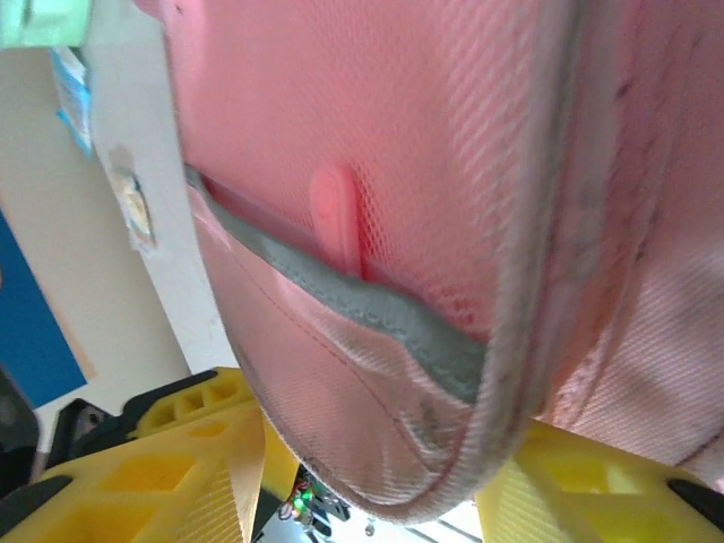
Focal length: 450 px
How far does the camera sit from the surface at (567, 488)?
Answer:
7.2 centimetres.
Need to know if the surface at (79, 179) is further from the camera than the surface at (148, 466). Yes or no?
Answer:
Yes.
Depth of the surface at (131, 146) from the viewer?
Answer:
51.5 centimetres.
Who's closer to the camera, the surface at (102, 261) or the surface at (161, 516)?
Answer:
The surface at (161, 516).
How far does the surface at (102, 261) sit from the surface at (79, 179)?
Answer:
12.7 centimetres.
